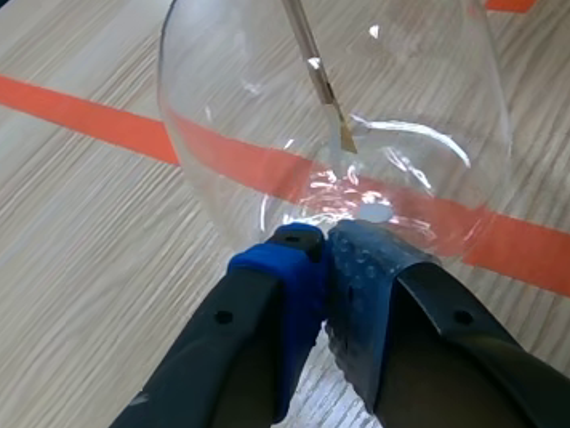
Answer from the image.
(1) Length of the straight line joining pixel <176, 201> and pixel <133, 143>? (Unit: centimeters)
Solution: 5.4 centimeters
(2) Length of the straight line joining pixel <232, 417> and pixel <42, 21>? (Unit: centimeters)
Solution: 41.5 centimeters
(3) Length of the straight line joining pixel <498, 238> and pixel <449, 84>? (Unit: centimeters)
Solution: 5.5 centimeters
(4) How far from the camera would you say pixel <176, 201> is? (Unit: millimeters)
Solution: 256 millimeters
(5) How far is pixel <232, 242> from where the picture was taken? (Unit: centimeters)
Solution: 22.1 centimeters
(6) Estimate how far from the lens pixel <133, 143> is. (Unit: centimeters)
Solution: 29.4 centimeters
